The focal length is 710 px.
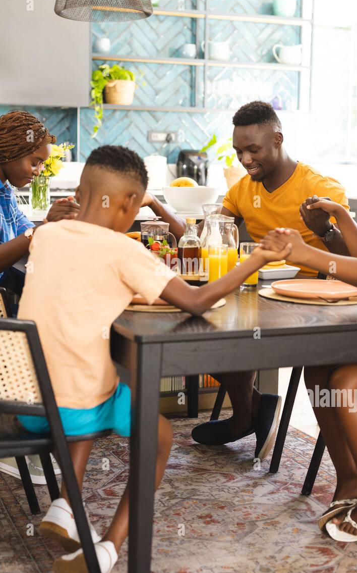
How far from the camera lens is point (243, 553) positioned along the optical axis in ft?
5.88

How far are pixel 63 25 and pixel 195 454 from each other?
334cm

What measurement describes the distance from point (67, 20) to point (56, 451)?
3.92 metres

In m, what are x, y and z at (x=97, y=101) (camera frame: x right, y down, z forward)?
(-0.57, -1.30, 5.04)

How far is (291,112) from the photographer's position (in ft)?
18.0

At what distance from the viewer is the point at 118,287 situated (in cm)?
145

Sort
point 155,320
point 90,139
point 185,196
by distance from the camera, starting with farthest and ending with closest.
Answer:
point 90,139 → point 185,196 → point 155,320

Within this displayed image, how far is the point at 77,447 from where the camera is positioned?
159 centimetres

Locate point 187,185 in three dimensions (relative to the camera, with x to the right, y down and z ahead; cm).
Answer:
(4, -43, 302)

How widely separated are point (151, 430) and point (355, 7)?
516cm

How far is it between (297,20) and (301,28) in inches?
10.7

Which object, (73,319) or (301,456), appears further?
(301,456)

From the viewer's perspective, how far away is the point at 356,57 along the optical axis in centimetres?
575

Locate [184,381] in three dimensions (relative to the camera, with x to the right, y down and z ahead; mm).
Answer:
(25, 384, 2868)

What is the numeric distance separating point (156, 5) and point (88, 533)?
4448 mm

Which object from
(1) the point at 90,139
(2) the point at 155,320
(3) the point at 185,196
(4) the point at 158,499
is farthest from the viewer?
(1) the point at 90,139

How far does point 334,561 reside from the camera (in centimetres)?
176

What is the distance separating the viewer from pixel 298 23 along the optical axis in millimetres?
5435

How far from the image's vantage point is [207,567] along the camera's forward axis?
1.72m

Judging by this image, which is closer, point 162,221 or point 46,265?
point 46,265

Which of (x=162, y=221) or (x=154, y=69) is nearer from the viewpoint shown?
(x=162, y=221)

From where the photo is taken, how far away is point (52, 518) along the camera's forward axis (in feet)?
4.98

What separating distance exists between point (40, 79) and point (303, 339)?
3820mm
